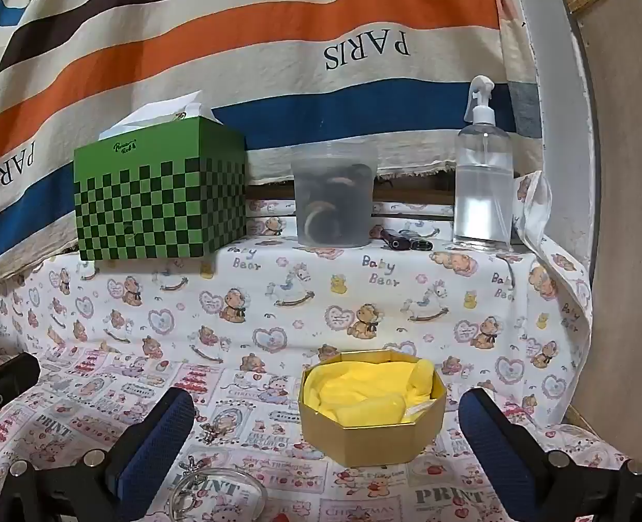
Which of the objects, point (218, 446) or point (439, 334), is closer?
point (218, 446)

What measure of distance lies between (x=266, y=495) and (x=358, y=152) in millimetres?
302

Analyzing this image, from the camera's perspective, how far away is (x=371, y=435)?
19.2 cm

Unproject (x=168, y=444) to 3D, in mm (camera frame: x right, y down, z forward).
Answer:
(-46, 53, 74)

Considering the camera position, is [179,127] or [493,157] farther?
[493,157]

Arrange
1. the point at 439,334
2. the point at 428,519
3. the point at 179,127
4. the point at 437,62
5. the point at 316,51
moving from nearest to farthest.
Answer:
the point at 428,519, the point at 179,127, the point at 439,334, the point at 437,62, the point at 316,51

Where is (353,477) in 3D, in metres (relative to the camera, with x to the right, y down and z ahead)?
(0.023, 0.153, 0.187)

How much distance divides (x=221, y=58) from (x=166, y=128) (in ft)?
0.516

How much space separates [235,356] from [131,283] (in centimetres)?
14.8

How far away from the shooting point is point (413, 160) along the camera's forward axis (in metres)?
0.348

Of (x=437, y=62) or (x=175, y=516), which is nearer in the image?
(x=175, y=516)

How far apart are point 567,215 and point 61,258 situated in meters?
0.661

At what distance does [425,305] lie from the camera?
0.959ft

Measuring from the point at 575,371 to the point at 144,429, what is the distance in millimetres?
396

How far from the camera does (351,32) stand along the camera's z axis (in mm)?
314

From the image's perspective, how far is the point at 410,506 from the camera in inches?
5.97

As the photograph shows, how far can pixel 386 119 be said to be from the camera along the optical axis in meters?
0.340

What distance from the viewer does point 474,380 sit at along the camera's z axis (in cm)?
30.1

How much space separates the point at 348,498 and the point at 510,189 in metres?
0.340

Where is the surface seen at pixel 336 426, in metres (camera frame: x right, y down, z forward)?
(0.010, 0.113, 0.198)

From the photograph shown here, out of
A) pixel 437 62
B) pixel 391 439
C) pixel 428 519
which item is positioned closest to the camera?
pixel 428 519

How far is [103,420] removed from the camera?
0.222 meters

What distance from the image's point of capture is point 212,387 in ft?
0.964
